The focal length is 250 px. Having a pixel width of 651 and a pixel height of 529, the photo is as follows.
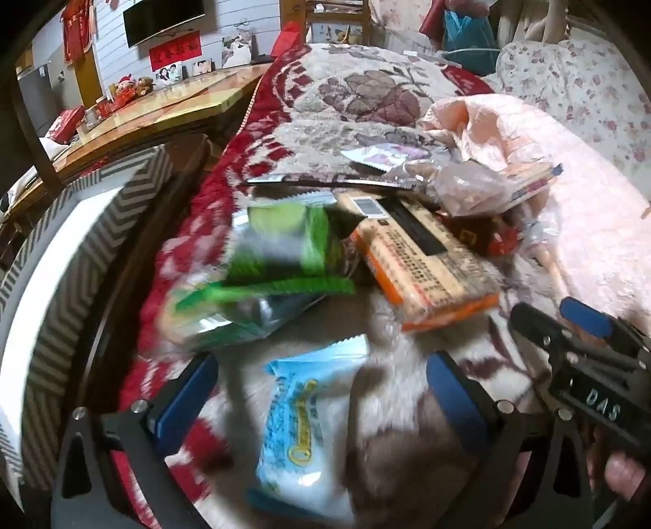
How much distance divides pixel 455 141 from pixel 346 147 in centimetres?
19.2

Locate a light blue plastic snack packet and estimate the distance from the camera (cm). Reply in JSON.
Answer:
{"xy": [301, 423], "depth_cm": 8.7}

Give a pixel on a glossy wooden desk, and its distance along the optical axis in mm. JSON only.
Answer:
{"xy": [162, 106], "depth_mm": 458}

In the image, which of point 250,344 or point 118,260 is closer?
point 250,344

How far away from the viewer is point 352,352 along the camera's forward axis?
0.333 feet

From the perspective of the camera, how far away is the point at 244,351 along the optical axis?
0.408 ft

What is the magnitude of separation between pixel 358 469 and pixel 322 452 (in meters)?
0.03

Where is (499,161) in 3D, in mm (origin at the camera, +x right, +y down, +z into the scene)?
(217, -146, 224)

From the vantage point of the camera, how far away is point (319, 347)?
0.12 m

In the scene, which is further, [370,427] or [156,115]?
[156,115]

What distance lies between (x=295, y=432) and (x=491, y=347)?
0.12 meters

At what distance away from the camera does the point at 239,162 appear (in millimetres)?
241

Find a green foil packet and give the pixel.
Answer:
(284, 243)

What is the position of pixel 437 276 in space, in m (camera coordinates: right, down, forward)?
(0.051, -0.002, 0.103)

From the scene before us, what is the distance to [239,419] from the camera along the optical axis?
0.10 m

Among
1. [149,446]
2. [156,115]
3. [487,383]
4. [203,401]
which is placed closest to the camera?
[149,446]

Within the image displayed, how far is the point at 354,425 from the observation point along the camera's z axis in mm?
102

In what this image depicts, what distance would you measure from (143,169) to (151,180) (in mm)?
16

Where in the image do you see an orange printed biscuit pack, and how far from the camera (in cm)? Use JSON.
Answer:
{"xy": [423, 268], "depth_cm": 10.7}

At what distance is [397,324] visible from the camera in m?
0.13

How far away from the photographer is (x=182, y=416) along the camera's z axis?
0.228 feet
